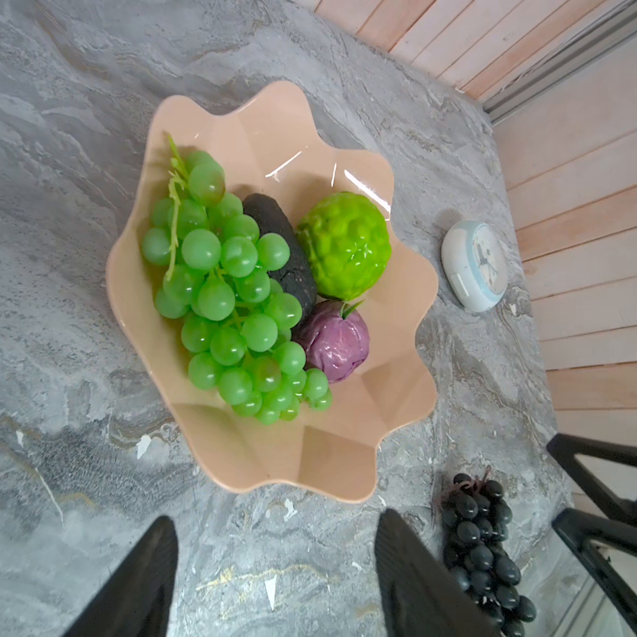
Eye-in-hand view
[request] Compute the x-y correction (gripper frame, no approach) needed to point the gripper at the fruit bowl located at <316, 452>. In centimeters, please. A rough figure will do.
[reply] 2 to the right and 8 down
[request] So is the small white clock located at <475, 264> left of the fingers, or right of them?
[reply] right
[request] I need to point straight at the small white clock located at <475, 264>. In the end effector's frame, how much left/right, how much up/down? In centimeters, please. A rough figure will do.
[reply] 22 to the right and 4 down
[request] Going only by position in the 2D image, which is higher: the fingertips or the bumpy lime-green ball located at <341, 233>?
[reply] The bumpy lime-green ball located at <341, 233>.
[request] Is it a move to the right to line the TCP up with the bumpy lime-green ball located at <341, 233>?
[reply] Yes.
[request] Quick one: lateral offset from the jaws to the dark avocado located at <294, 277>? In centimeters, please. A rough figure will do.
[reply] 1 to the right
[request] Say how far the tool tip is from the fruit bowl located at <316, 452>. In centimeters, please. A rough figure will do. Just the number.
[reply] 14
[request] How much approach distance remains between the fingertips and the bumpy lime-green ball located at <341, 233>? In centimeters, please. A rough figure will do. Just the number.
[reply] 16
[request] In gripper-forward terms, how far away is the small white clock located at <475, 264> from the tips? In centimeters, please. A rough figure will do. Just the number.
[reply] 33
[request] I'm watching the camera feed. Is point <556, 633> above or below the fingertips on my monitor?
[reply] Below.
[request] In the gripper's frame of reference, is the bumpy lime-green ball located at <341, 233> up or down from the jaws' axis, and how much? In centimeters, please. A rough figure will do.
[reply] 4 up
